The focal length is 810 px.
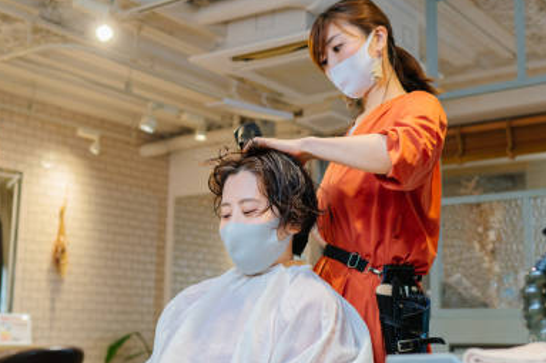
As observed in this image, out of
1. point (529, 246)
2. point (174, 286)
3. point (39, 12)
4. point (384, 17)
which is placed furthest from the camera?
point (174, 286)

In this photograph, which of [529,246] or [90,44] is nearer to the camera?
[529,246]

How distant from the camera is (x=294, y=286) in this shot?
1649 mm

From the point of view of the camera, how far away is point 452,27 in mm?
5949

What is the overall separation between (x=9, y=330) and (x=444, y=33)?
4376 mm

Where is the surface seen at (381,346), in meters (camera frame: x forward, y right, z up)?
(1.66, 0.22, -0.34)

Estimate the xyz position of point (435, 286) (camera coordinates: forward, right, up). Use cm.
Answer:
(474, 96, -62)

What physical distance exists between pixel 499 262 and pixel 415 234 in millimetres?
3120

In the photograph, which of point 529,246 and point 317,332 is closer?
point 317,332

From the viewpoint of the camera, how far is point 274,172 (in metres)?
1.74

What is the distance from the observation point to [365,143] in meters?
1.55

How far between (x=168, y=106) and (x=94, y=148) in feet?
2.97

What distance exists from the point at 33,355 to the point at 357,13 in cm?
382

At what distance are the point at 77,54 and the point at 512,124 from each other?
3755mm

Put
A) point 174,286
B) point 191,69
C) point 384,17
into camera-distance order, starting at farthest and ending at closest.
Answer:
1. point 174,286
2. point 191,69
3. point 384,17

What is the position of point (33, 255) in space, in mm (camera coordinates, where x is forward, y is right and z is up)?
(7581, -2199, -682)

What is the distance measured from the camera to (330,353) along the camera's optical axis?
4.96ft

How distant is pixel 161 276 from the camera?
346 inches

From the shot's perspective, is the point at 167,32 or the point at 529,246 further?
the point at 167,32

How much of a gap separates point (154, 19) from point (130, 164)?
304 cm

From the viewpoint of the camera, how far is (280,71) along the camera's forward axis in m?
5.71

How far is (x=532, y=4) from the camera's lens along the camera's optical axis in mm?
5361

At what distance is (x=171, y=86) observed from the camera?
726 cm
